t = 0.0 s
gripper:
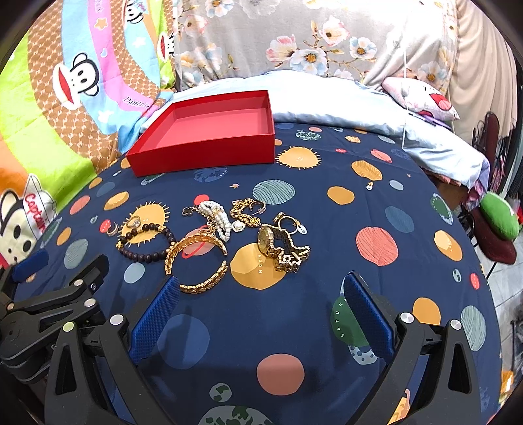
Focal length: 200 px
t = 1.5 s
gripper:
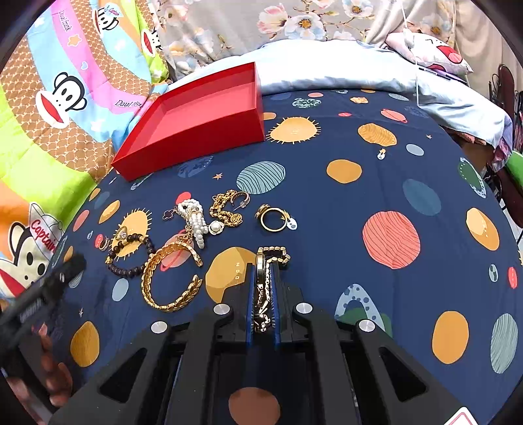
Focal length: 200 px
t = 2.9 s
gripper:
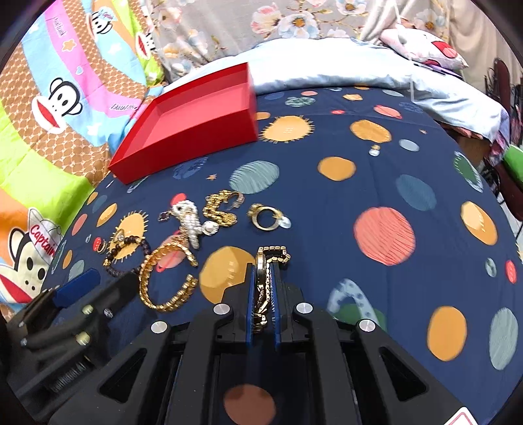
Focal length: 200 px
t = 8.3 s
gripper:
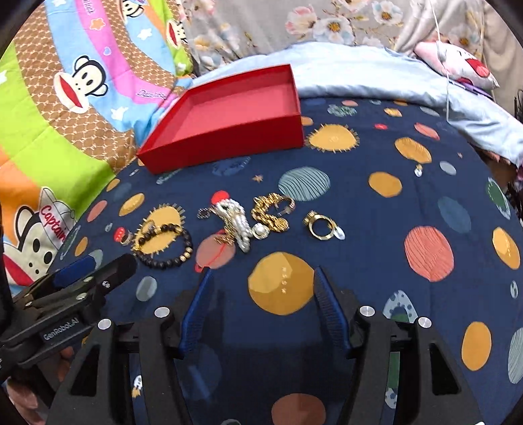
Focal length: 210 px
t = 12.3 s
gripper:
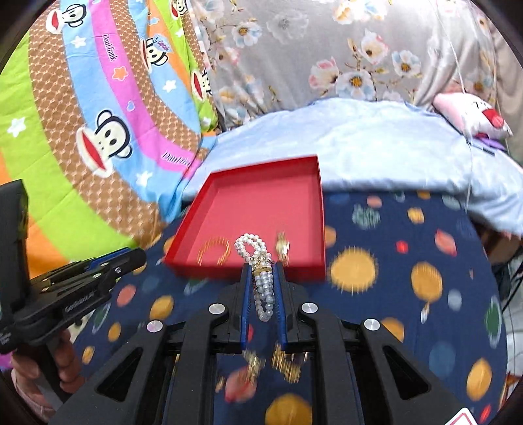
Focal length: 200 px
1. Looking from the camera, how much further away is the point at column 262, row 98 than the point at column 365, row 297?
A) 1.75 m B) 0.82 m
B)
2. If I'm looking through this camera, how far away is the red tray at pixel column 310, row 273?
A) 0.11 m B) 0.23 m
B)
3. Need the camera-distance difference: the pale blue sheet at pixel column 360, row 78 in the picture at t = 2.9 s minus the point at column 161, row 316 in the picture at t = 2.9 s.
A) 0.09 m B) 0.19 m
B)
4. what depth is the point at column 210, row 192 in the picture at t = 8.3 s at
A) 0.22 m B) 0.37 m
A)
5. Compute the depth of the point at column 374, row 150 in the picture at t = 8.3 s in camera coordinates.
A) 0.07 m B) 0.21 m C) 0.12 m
B)
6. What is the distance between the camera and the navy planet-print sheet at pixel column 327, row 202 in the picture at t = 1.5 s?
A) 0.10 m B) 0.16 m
B)
